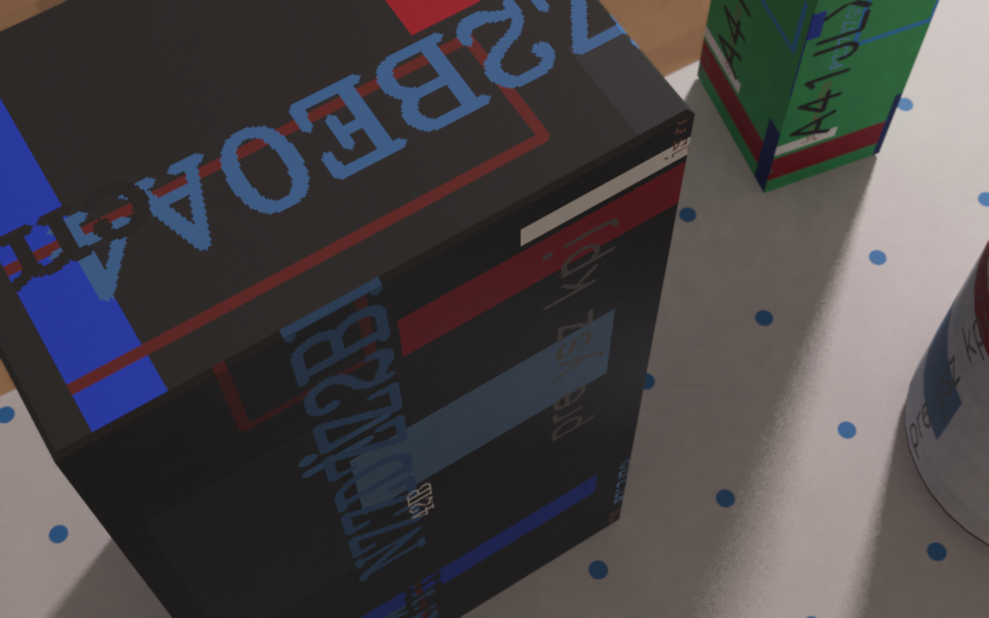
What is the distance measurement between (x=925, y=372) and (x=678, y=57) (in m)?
0.96

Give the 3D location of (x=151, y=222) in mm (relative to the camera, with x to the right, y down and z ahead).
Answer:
(-44, -11, 186)

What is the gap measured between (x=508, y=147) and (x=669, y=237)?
0.04 metres

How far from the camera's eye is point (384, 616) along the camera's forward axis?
0.960 ft

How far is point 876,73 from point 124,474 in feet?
0.74

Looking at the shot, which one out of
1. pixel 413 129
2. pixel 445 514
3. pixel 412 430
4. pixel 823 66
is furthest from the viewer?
pixel 823 66

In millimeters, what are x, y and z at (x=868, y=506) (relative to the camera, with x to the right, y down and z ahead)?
(87, 46, 337)

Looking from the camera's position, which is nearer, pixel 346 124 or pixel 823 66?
pixel 346 124

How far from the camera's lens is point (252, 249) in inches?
7.24

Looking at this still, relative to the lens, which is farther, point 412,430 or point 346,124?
point 412,430

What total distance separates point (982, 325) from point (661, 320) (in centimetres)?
9.3

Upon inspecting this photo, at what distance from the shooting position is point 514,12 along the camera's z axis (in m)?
0.20

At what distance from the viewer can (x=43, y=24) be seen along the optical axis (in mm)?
201

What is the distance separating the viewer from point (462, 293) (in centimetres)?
19.7

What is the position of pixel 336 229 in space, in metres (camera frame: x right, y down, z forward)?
(-0.020, -0.010, 0.185)

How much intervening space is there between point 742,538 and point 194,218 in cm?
18.8

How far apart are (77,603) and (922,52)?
26.2 cm

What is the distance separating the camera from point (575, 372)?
24.5 cm

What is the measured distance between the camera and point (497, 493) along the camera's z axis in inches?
10.70

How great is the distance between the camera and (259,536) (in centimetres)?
22.4

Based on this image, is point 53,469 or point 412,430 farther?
point 53,469

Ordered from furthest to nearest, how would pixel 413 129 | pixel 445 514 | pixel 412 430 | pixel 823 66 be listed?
pixel 823 66
pixel 445 514
pixel 412 430
pixel 413 129

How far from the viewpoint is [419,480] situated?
0.800 ft
